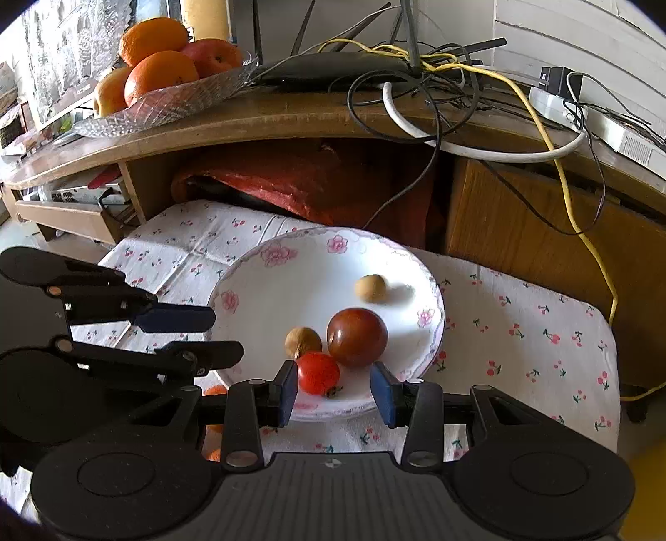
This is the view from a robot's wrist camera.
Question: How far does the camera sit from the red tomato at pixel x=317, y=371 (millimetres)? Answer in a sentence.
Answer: The z-distance from the camera to the red tomato at pixel x=317, y=371 is 190 millimetres.

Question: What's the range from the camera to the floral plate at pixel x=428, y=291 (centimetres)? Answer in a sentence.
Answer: The camera sees the floral plate at pixel x=428, y=291 at a depth of 23.2 centimetres.

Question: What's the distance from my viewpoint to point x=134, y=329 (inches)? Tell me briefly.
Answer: The camera is separated from point x=134, y=329 by 9.9 inches.

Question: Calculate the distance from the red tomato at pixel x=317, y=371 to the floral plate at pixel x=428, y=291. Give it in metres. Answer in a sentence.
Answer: From the red tomato at pixel x=317, y=371 to the floral plate at pixel x=428, y=291 it is 0.106 metres.

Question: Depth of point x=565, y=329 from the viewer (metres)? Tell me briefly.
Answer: Looking through the camera, point x=565, y=329 is about 0.217 metres away.

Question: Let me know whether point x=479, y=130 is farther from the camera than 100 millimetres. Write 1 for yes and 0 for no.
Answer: 1

